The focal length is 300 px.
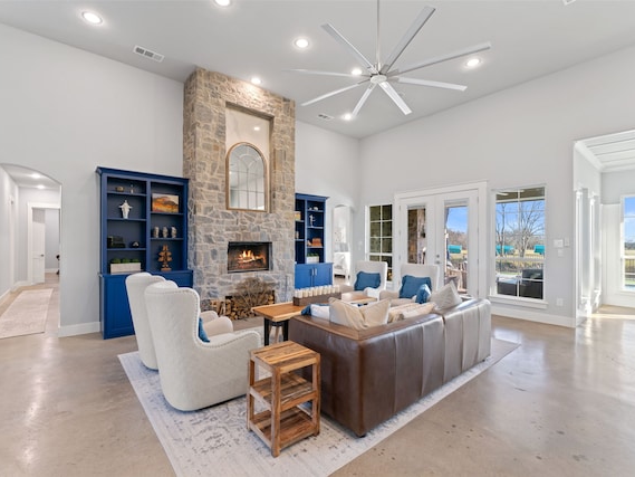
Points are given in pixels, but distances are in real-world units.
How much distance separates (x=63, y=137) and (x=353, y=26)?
4.36 meters

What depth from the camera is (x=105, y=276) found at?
420cm

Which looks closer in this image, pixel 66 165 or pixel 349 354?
pixel 349 354

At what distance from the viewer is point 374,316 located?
2366mm

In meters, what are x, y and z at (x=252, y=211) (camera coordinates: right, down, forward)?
(-1.21, -0.50, 5.60)

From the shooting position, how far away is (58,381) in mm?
2915

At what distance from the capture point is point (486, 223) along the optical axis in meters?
5.80

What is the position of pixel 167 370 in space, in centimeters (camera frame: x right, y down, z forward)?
(-117, 103, 235)

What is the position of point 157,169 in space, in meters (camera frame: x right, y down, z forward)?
(-2.72, -1.18, 5.12)

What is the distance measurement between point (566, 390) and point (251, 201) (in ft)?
16.5

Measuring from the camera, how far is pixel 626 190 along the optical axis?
6.22m

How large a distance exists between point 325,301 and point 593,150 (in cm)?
539

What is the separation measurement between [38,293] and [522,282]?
1074 centimetres

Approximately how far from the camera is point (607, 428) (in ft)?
7.32

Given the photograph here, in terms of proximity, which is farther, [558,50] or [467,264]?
[467,264]

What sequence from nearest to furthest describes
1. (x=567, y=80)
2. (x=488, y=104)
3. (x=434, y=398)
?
(x=434, y=398), (x=567, y=80), (x=488, y=104)

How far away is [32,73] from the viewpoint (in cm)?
411

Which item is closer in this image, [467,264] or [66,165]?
[66,165]

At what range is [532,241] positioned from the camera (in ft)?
17.4

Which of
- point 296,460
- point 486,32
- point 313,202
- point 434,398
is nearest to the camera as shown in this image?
point 296,460

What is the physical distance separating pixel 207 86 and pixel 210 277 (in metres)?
3.17

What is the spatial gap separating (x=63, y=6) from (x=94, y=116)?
140 cm

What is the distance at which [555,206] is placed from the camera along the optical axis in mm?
5024
